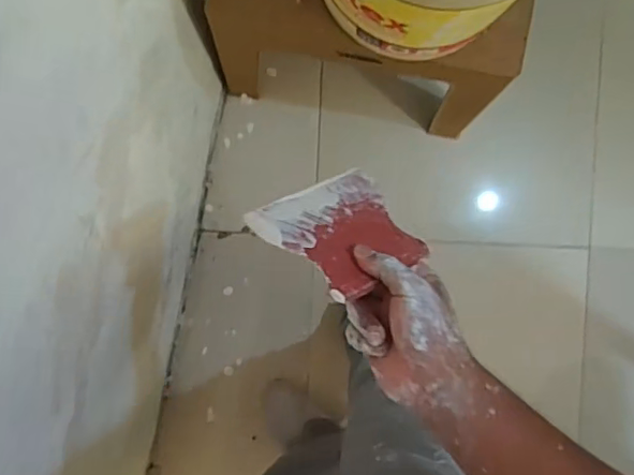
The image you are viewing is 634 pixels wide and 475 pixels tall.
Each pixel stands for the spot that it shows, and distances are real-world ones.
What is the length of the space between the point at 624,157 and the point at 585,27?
0.307 metres

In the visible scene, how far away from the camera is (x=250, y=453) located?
1.333 meters

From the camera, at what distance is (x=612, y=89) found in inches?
50.60

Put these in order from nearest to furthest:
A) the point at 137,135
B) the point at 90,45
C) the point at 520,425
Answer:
1. the point at 520,425
2. the point at 90,45
3. the point at 137,135

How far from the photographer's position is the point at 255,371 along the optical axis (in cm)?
133.5

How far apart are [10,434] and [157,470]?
2.725ft

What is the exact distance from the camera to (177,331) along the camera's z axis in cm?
131.8

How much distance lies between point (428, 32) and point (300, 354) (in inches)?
31.80

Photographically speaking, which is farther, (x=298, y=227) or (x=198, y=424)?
(x=198, y=424)

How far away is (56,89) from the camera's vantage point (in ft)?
1.752

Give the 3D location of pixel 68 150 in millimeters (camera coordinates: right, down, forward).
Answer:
(-233, -82, 582)

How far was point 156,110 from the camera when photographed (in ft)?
2.773

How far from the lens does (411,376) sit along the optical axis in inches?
16.31

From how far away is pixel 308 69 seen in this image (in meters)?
1.300

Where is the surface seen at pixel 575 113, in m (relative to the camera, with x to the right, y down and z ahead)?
(0.590, -0.283, 1.351)

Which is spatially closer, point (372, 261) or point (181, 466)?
point (372, 261)

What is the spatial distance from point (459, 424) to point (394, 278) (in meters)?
0.108

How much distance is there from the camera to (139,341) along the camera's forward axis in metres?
1.012

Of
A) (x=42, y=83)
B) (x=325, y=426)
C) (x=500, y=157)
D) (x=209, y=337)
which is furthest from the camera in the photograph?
(x=500, y=157)

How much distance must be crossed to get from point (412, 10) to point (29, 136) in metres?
0.409

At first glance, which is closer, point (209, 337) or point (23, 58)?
point (23, 58)

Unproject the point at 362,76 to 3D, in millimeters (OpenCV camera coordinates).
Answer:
(98, -342, 1285)

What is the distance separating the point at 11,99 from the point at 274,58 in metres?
0.888
